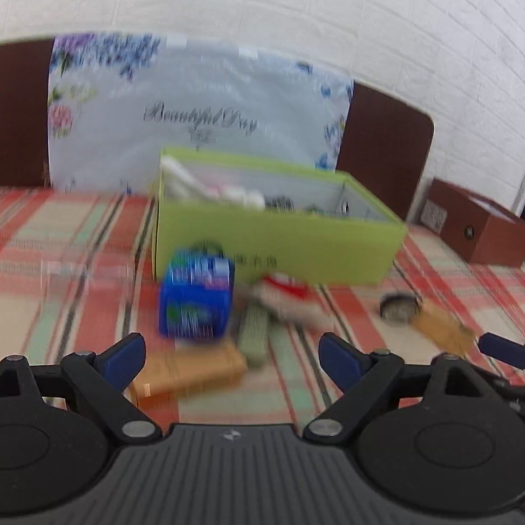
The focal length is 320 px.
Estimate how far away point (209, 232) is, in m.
0.280
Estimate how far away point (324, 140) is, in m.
0.487
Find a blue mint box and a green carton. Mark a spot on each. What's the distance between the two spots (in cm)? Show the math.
Blue mint box: pixel (196, 290), depth ~ 22.7 cm
Green carton: pixel (315, 248), depth ~ 31.4 cm
Gap in the image plane ~ 11.5 cm
Depth gap = 31.4 - 22.7 = 8.7 cm
Straight-line distance = sqrt(gap in the image plane**2 + depth gap**2) = sqrt(11.5**2 + 8.7**2) = 14.4 cm
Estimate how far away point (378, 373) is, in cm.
8.2
